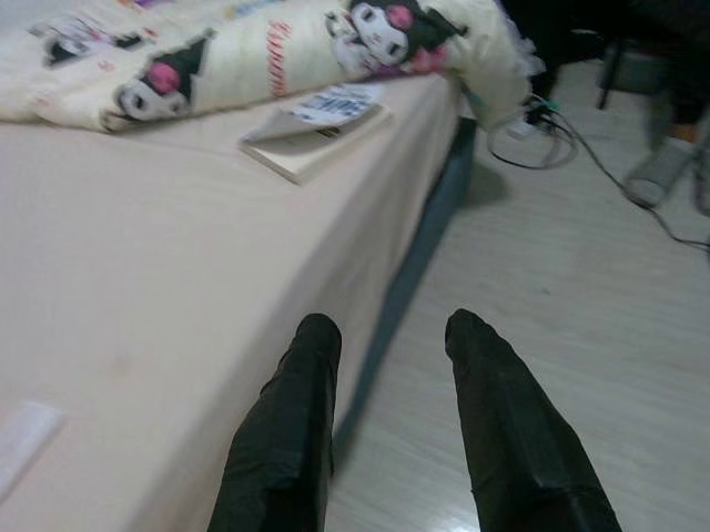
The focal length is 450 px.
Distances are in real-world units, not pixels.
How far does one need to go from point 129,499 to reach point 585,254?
96.8 centimetres

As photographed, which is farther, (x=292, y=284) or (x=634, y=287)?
(x=634, y=287)

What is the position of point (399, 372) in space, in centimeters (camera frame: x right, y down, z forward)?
(7.7, 21.7, 89.0)

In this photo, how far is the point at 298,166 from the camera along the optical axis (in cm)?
64.1

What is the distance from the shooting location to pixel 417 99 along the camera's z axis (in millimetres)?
750

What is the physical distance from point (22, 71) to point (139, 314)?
0.678 meters

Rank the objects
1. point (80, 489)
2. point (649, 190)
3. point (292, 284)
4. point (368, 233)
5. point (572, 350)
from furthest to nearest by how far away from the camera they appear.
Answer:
point (649, 190) → point (572, 350) → point (368, 233) → point (292, 284) → point (80, 489)

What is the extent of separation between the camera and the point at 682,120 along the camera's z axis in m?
1.101

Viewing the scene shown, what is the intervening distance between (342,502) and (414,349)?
0.313 metres

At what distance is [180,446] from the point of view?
1.402 ft

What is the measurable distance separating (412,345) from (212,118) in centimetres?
57.0

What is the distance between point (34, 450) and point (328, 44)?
2.207 feet

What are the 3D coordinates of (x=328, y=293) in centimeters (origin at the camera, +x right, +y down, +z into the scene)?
(-4.1, 4.0, 59.6)

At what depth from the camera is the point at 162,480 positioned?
412mm

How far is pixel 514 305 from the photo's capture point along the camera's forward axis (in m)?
0.954

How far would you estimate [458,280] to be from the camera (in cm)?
102.0

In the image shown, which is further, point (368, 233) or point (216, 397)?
point (368, 233)

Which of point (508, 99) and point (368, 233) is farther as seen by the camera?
point (508, 99)

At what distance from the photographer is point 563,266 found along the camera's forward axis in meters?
1.001

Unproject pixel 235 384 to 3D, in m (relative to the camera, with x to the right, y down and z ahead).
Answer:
(-0.131, 0.128, 0.476)

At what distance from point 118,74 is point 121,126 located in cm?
11.0

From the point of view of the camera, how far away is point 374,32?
73.3 centimetres

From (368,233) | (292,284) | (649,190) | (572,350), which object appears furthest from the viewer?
(649,190)
